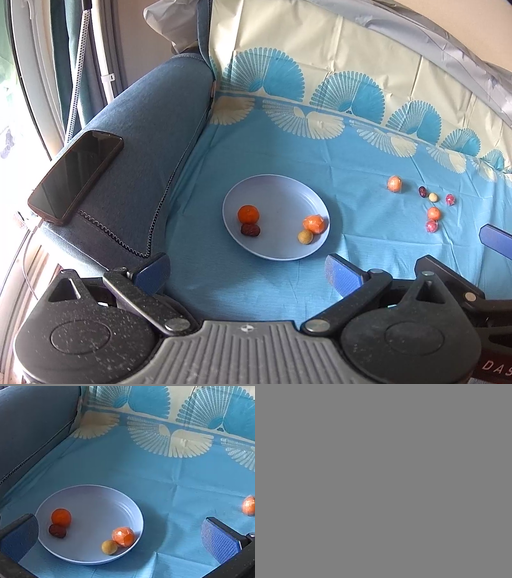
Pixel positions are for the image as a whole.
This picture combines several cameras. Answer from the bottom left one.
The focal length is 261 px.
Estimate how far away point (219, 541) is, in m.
0.110
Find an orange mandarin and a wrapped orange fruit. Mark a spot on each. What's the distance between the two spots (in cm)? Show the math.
Orange mandarin: pixel (61, 516), depth ≈ 45.3 cm
Wrapped orange fruit: pixel (123, 536), depth ≈ 41.8 cm
Offset in the image plane ≈ 11.3 cm
Depth offset = 45.3 − 41.8 = 3.5 cm
Straight-line distance = √(offset in the image plane² + depth offset²) = √(11.3² + 3.5²) = 11.8 cm
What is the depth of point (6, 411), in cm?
54.6
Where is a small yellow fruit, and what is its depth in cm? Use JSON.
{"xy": [108, 547], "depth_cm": 41.0}
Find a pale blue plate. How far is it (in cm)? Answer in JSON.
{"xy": [88, 498], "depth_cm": 52.4}
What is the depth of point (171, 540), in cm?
45.2
